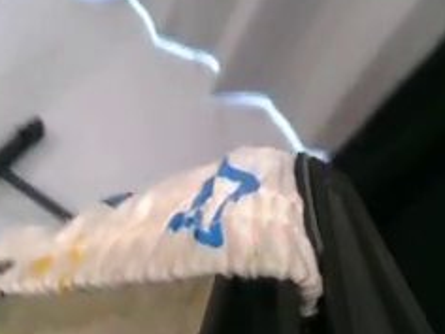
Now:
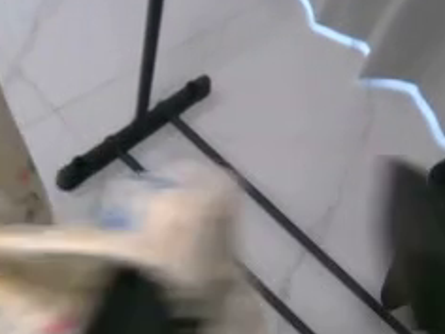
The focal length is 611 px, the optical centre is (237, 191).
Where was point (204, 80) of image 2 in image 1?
[36, 122]
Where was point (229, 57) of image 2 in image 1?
[61, 89]
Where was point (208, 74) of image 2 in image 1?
[39, 114]
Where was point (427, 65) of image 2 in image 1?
[280, 75]
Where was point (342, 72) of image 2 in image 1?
[190, 92]
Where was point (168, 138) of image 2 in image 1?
[3, 199]
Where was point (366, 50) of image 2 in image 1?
[215, 64]
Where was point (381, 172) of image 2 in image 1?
hidden
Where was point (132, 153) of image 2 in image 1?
out of view
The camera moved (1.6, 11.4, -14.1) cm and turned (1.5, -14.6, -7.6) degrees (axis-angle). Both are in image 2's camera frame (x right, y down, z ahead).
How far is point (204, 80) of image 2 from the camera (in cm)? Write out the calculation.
In image 1: (36, 122)
Lens distortion: small
Corrected for the turn = (36, 122) rotated by (-1.5, 14.6, 7.6) degrees = (208, 126)
Disparity in y = 126 - 80 = 46 px
Pixels from centre = 126 - 191 = -65 px
Depth = (focal length · move down - pixels from centre · move ahead) / disparity = (611 · 11.4 - (-65) · (-14.1)) / 46 = (6965.4 - 916.5) / 46 = 6048.9 / 46 = 131.5 cm
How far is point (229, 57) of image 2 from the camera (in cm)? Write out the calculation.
In image 1: (61, 89)
Lens distortion: small
Corrected for the turn = (61, 89) rotated by (-1.5, 14.6, 7.6) degrees = (234, 97)
Disparity in y = 97 - 57 = 40 px
Pixels from centre = 97 - 191 = -94 px
Depth = (focal length · move down - pixels from centre · move ahead) / disparity = (611 · 11.4 - (-94) · (-14.1)) / 40 = (6965.4 - 1325.4) / 40 = 5640 / 40 = 141.0 cm
